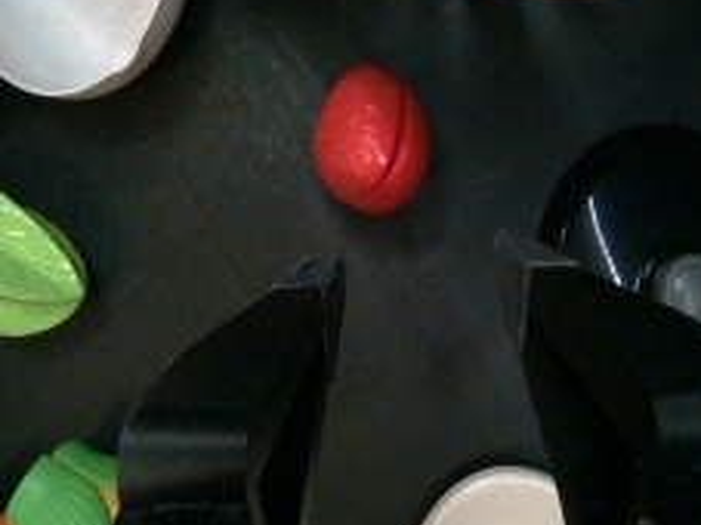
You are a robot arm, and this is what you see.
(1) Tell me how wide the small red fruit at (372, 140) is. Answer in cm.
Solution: The small red fruit at (372, 140): about 5.1 centimetres.
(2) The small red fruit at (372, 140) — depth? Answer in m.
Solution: It's about 0.200 metres away.
